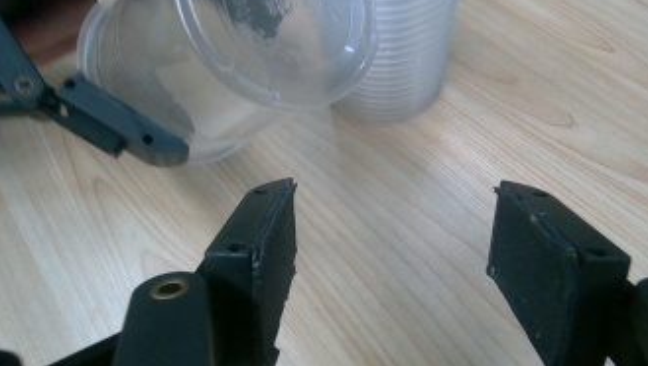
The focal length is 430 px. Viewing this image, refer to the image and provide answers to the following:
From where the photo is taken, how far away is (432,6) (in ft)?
0.597

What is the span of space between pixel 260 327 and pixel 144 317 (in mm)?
20

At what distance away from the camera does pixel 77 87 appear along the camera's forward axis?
13.2 cm

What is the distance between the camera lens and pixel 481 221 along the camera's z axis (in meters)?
0.211

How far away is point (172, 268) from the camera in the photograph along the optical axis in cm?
22.2

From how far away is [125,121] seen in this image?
135 millimetres

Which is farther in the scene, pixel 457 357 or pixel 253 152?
pixel 253 152

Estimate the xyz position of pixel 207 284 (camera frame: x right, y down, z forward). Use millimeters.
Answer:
(-19, 17, 73)

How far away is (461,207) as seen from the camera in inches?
8.53

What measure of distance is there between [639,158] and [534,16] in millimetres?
117

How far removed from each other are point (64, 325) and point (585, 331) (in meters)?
0.229

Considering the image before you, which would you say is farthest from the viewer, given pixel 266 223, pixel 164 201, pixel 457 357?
pixel 164 201

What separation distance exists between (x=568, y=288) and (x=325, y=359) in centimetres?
14.1

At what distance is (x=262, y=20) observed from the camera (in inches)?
3.84

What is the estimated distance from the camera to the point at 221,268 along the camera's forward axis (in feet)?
0.238

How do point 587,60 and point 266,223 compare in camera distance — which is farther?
point 587,60

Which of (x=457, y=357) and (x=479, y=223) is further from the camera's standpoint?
(x=479, y=223)

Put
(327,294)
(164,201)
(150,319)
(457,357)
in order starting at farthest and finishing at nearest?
(164,201) > (327,294) > (457,357) > (150,319)

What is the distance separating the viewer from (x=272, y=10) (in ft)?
0.322

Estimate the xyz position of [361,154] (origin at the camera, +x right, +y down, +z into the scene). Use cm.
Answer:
(2.1, -1.6, 24.0)

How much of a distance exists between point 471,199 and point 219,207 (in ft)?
0.440

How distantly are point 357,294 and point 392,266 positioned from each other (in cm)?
2.2

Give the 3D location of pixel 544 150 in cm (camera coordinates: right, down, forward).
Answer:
(12.1, -1.8, 22.7)
